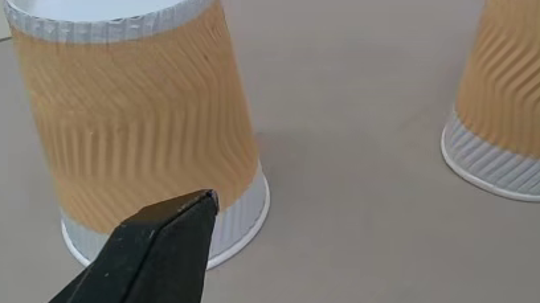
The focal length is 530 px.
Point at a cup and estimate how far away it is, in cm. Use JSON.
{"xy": [122, 32], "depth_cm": 15.3}
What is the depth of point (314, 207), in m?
0.226
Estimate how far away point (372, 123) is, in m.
0.266
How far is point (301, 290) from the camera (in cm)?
19.5
